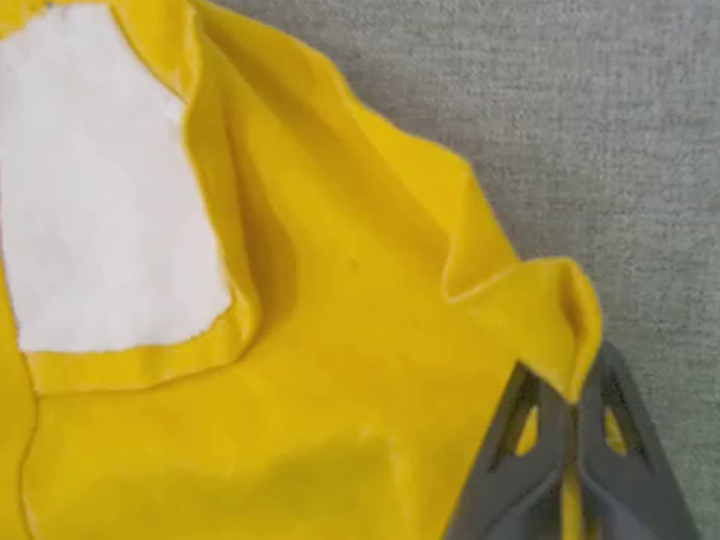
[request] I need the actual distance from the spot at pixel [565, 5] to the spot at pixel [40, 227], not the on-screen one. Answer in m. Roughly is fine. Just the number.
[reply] 0.12
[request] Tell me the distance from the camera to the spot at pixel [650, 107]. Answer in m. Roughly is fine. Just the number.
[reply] 0.12
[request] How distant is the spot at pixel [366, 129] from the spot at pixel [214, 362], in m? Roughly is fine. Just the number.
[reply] 0.05
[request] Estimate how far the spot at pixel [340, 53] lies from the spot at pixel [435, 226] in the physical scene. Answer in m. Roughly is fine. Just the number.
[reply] 0.04
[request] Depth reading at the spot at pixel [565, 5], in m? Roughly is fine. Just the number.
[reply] 0.12
